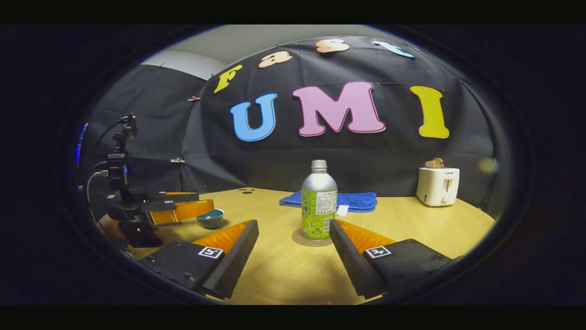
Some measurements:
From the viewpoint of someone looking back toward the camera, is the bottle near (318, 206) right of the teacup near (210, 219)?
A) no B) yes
A) no
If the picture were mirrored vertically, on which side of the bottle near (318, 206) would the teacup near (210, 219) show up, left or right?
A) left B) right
A) left
